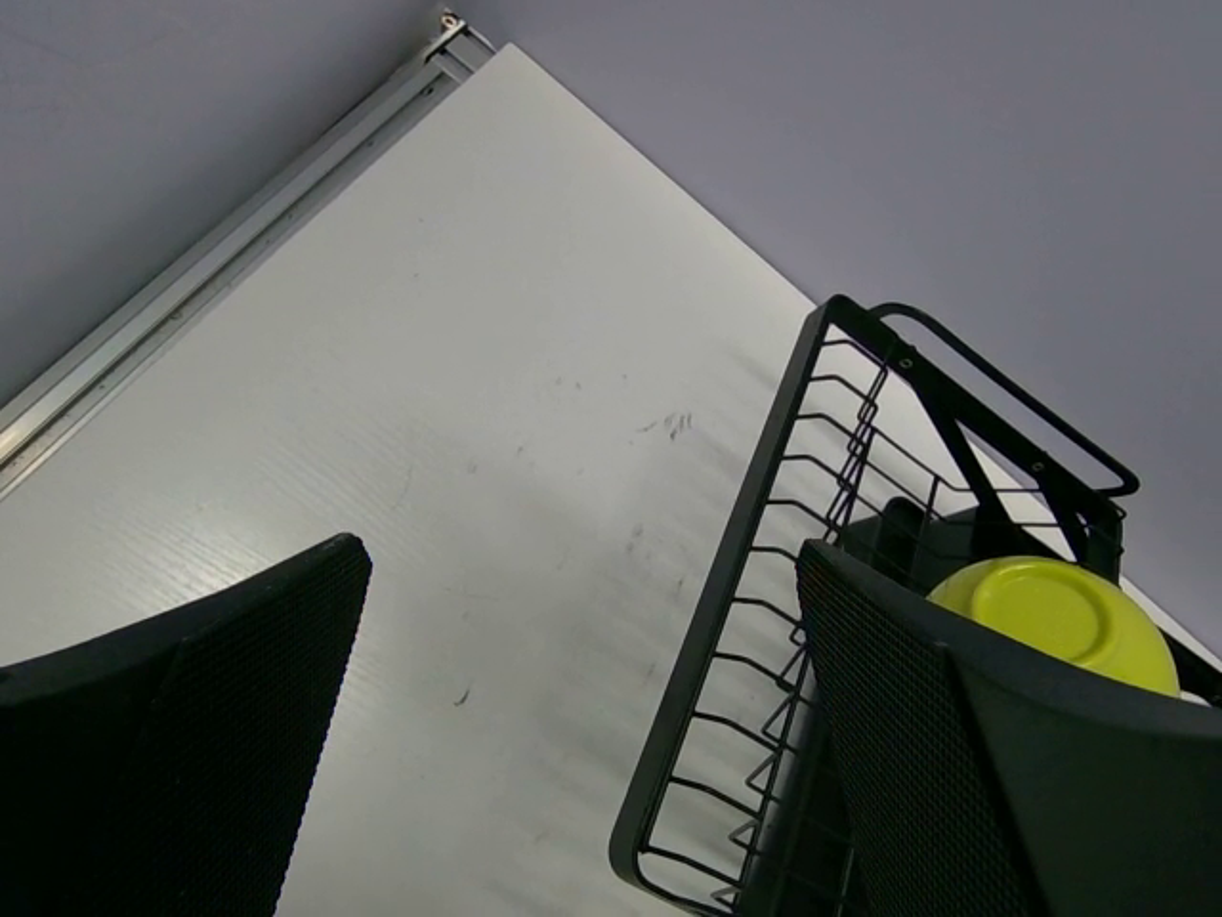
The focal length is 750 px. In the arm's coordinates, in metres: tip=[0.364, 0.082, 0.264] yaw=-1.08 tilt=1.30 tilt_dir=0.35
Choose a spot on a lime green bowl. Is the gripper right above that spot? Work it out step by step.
Lime green bowl: pixel (1045, 602)
Going straight down, the gripper lands at: (363, 674)
Gap right in the picture ≈ 0.240 m
Gap up in the picture ≈ 0.026 m
Picture right, in the arm's axes = (cos(yaw), sin(yaw)) = (cos(-1.08), sin(-1.08)) = (0.471, -0.882)
Picture up, in the arm's axes = (-sin(yaw), cos(yaw)) = (0.882, 0.471)
Move = gap right · picture right + gap up · picture up = 0.240 · (0.471, -0.882) + 0.026 · (0.882, 0.471) = (0.136, -0.199) m
Goal = tip + move = (0.364, 0.082) + (0.136, -0.199) = (0.500, -0.117) m
Distance to move = √(0.136² + (-0.199)²) = 0.241 m
Lined up (within 0.02 m)? 0.241 ≥ 0.02, so no
